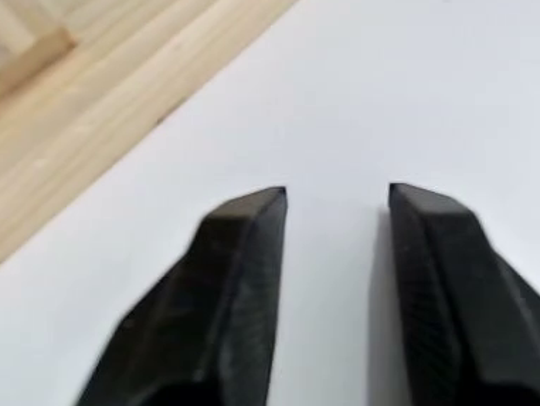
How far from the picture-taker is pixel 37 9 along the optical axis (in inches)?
5.37

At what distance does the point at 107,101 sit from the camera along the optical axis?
0.139 m

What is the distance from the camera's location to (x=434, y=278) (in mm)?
62

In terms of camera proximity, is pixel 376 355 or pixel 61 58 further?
pixel 61 58

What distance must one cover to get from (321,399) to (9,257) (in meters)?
0.101

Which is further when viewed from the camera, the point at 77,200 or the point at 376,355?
the point at 77,200

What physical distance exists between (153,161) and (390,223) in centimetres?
7.9

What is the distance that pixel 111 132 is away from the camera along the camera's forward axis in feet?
0.467

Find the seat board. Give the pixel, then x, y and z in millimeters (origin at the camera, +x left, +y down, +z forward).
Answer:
(145, 7), at (42, -67, 150)

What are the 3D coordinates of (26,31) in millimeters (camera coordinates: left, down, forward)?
(72, -51, 137)

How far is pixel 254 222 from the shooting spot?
78 mm

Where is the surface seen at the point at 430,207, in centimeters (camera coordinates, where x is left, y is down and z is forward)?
(-2.9, 0.1, 7.6)

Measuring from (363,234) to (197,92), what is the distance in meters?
0.087

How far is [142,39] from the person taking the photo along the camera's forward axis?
0.463 ft

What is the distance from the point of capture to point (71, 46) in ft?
0.480

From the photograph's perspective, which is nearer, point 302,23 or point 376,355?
point 376,355

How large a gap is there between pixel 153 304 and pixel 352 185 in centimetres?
6.0

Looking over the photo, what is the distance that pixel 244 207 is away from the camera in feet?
0.276
